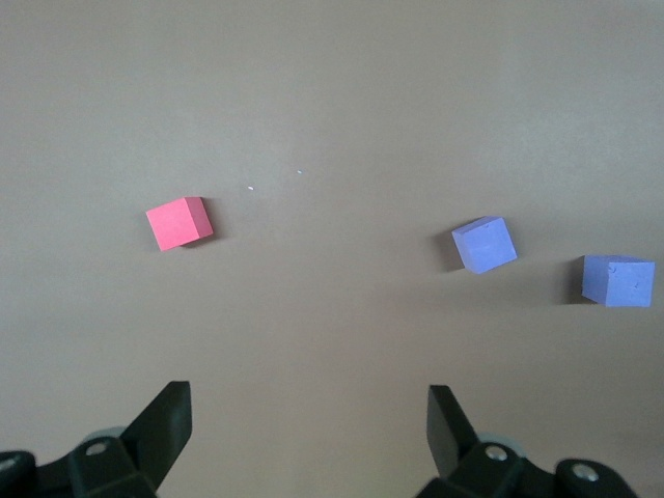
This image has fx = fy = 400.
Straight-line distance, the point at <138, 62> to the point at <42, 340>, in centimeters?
46.3 centimeters
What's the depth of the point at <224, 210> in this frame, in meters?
0.605 meters
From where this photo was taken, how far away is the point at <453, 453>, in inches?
4.6 inches
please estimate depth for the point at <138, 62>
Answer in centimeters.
58.1 centimeters
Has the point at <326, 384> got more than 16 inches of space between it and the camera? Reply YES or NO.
YES
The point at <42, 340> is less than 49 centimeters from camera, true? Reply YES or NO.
NO
